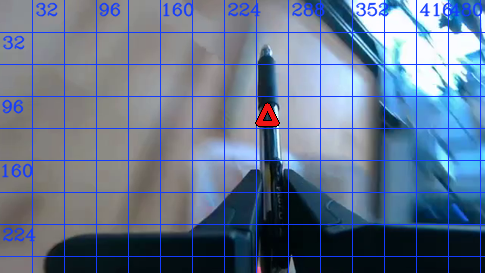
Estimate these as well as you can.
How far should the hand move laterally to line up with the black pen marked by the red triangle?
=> Left 0.2 cm.
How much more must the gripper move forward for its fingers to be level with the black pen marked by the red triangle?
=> 0.7 cm.
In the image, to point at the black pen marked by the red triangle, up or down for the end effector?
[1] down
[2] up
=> 2
